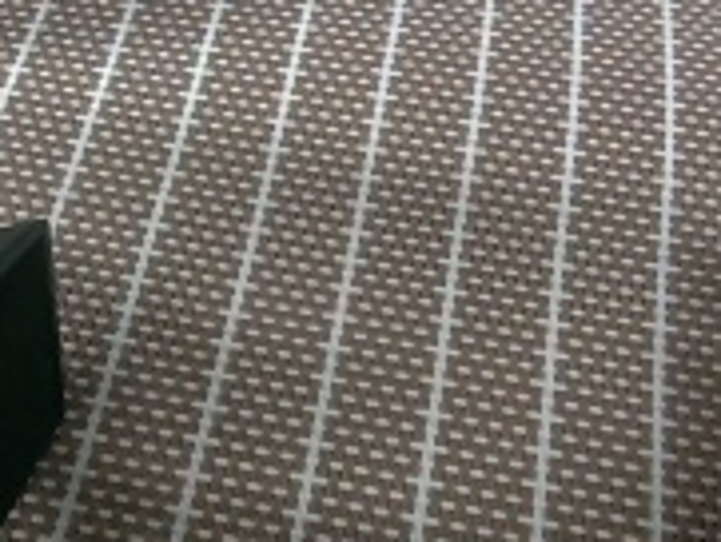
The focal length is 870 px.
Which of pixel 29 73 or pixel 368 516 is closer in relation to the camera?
pixel 368 516

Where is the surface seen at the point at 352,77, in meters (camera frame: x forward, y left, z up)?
(0.121, 0.001, 0.027)

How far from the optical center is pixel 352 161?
0.378 feet

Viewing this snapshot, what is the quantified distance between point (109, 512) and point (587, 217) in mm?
68

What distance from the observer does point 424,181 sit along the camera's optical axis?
0.114 metres

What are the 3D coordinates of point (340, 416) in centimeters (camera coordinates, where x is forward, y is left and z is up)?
(10.0, 0.2, -1.7)

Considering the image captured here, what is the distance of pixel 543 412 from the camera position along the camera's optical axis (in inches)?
4.00

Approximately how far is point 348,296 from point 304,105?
0.029m

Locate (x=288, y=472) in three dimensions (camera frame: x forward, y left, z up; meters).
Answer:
(0.097, 0.008, -0.022)

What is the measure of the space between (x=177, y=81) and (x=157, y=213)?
0.021 metres

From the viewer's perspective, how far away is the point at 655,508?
9.8 centimetres

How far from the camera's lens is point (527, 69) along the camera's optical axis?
0.403 ft

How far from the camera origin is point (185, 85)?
0.119 m

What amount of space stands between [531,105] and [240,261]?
0.046m

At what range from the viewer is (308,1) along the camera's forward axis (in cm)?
12.7

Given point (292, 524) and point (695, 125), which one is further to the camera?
point (695, 125)

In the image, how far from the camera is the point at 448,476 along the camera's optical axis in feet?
0.322

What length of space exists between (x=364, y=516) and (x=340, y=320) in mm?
23

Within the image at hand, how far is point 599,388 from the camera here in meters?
0.103

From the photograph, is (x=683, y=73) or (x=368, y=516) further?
(x=683, y=73)
